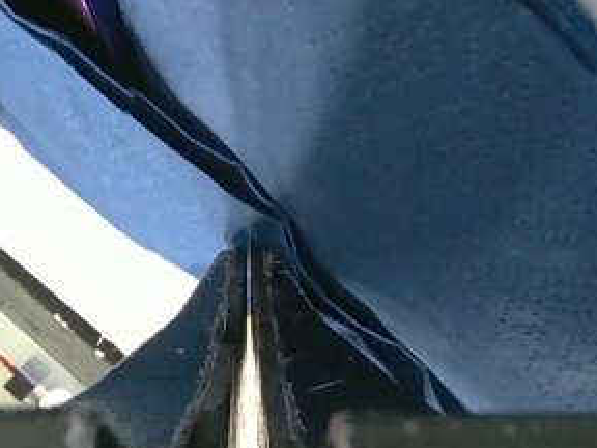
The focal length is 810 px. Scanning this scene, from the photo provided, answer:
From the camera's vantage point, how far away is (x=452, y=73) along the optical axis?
0.258 feet

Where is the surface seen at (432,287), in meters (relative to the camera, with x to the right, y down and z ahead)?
(0.019, 0.009, 0.115)

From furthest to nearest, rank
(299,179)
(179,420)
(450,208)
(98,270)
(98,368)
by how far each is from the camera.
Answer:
(98,368)
(98,270)
(299,179)
(450,208)
(179,420)

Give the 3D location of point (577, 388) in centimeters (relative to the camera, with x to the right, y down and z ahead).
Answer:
(3.6, 2.1, 11.0)

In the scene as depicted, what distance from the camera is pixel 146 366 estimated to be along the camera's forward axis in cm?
9.2

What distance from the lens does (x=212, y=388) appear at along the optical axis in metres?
0.087

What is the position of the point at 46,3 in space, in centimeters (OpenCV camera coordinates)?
(-3.9, -3.4, 12.1)

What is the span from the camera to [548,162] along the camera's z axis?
3.13 inches

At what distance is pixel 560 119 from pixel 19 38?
0.094 m

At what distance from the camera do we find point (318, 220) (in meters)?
0.124

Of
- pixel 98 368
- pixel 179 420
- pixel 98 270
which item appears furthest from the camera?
pixel 98 368

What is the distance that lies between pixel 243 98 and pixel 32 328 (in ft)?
1.320

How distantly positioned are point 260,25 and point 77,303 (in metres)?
0.269

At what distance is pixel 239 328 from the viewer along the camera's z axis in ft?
0.391

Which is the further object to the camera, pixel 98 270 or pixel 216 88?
pixel 98 270

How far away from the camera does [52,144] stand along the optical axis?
165 millimetres

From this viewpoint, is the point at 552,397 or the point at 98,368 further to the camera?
the point at 98,368

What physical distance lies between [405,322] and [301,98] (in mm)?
46

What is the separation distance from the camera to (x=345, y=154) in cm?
10.4

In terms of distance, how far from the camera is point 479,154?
3.36 inches

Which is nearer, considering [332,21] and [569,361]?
[332,21]

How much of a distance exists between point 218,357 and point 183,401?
0.015 meters

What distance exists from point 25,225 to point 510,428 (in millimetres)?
280
